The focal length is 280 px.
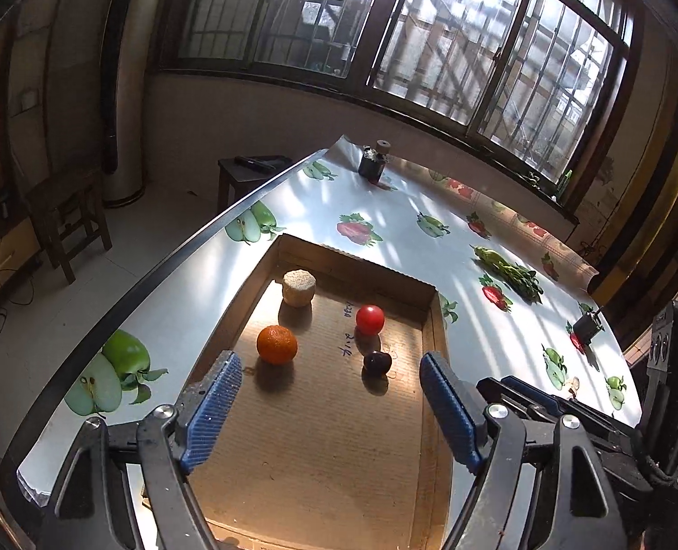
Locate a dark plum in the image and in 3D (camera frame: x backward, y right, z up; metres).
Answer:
(376,362), at (-0.241, 0.034, -0.079)

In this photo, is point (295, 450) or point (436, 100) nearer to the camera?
point (295, 450)

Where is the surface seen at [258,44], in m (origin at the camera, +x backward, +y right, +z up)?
(-1.096, -0.434, 1.283)

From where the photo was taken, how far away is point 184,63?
1.156 m

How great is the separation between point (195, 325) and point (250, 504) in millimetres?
163

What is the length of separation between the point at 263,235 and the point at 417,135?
1.061 m

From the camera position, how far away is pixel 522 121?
1009 mm

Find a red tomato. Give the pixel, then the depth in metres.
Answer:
(370,319), 0.271 metres

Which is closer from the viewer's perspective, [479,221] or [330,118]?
[479,221]

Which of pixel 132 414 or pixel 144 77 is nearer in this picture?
pixel 132 414

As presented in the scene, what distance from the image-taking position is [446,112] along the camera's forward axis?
1.141 metres

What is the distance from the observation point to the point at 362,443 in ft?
0.651

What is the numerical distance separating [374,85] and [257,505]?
1522mm

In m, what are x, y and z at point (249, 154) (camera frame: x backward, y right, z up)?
(-1.353, -0.482, 0.654)

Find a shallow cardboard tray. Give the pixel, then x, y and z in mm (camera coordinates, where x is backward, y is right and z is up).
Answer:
[428,300], at (-329, 110, -31)

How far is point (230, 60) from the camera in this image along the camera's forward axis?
1.142 m

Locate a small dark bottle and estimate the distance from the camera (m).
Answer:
[374,161], 0.587 m

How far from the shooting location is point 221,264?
28.1cm

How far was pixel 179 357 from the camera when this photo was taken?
0.203 meters

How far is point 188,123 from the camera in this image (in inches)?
50.44

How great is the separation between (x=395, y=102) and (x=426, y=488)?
4.715ft
